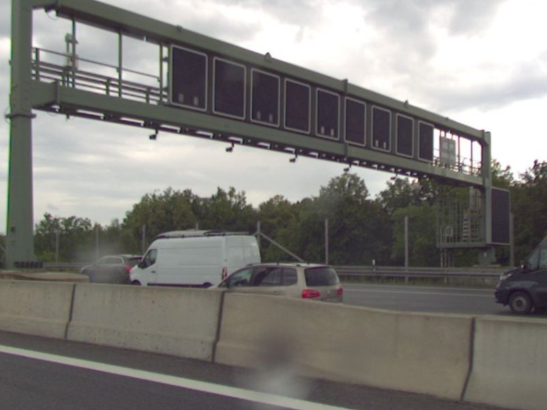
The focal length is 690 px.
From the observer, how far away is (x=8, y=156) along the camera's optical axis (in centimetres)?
1751

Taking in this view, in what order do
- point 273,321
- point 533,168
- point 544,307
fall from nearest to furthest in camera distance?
point 273,321 < point 544,307 < point 533,168

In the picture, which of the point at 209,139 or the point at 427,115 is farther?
the point at 427,115

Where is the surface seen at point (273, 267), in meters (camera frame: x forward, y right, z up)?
(17.35, 0.02, -1.55)

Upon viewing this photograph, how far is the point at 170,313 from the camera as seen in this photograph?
9519mm

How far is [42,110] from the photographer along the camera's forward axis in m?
19.7

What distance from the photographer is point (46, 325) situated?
1144 centimetres

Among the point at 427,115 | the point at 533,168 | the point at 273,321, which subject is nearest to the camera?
the point at 273,321

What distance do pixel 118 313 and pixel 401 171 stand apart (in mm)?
22439

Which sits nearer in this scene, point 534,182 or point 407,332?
point 407,332

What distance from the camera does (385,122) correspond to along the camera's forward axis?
30.2 m

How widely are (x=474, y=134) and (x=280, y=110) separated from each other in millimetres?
15644

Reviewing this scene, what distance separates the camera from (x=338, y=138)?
27.5m

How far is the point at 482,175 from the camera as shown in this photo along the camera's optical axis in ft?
124

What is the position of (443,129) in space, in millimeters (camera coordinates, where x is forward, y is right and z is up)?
(34466, 8561, 3660)

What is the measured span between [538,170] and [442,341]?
65.5 meters

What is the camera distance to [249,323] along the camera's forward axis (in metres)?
8.51

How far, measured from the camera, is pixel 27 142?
1747 centimetres

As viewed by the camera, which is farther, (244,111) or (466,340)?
(244,111)

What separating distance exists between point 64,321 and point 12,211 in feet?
23.0

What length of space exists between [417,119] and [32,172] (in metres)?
19.8

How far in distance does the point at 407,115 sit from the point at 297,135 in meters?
7.71

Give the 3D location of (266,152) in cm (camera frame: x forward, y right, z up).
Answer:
(2653, -24, 197)
